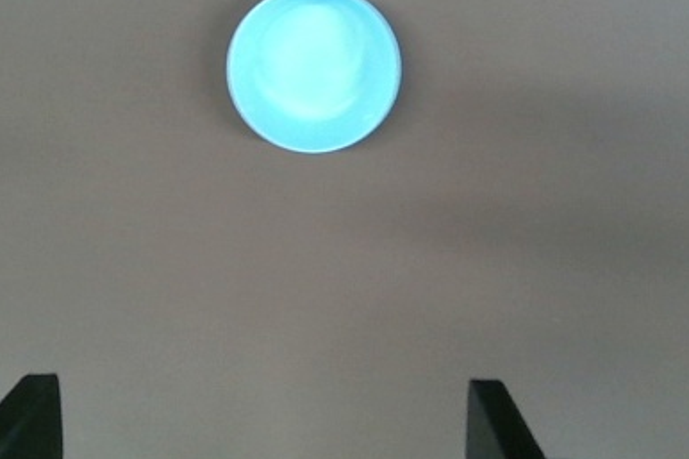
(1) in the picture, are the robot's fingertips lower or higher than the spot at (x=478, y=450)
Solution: higher
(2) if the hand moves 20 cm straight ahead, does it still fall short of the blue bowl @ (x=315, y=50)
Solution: yes
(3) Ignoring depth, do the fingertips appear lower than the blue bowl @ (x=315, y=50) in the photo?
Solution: yes
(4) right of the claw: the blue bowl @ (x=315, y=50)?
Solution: yes
